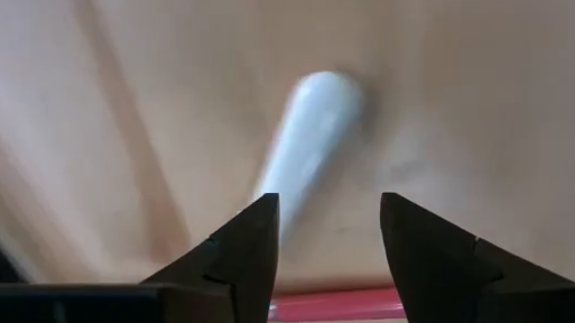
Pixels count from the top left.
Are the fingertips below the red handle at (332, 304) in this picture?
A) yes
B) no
B
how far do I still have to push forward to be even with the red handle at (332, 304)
2.9 cm
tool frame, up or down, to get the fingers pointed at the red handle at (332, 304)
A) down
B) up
A
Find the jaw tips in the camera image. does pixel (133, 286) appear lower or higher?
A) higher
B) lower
B
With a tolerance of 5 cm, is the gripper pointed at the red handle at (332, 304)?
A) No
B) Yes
A
